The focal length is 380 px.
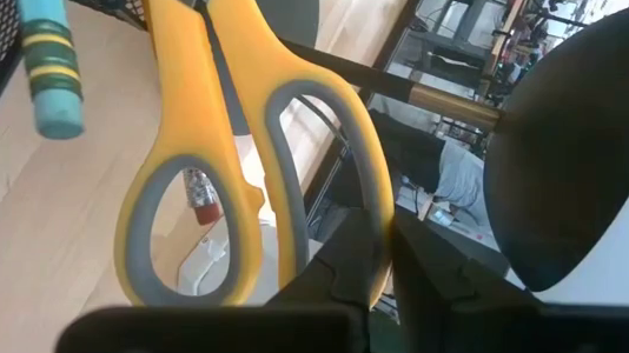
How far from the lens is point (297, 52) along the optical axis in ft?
0.944

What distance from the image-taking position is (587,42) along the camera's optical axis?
0.189 metres

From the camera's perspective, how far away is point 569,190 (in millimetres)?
173

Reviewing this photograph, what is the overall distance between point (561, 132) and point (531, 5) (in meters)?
3.904

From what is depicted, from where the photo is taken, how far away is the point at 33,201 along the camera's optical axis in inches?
8.55

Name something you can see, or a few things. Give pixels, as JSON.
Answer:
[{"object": "pencil", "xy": [46, 57]}, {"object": "scissors", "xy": [233, 159]}]

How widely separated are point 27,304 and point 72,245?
0.134 feet

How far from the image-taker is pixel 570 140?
176 mm

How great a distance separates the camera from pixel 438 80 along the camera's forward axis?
3.993 meters

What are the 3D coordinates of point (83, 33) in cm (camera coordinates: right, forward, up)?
(-12.1, 20.2, 7.5)

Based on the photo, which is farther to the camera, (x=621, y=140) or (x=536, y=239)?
(x=536, y=239)

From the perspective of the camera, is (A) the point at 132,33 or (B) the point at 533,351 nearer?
(B) the point at 533,351

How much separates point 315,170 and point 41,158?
0.387 m

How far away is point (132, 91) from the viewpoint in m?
0.242

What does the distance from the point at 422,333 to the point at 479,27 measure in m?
3.883

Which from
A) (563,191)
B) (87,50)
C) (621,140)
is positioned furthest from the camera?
(87,50)

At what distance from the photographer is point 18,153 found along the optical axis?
7.87 inches

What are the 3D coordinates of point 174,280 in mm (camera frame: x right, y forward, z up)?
(-132, 369, -99)
